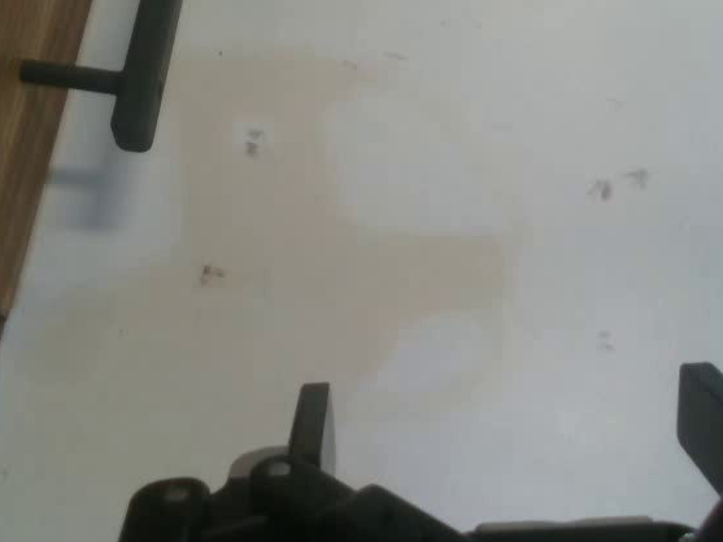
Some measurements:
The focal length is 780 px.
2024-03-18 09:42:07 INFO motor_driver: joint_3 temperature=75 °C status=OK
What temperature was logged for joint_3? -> 75 °C
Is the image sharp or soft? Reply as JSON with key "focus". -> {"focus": "soft"}
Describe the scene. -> A dark gripper reaches in from the bottom of the view, over a pale, mostly bare surface with some discoloration. A dark bar-shaped handle sticks out at the upper left, next to a brown wood-look strip.
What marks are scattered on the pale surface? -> Small dark smudges
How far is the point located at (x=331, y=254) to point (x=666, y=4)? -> 246mm.
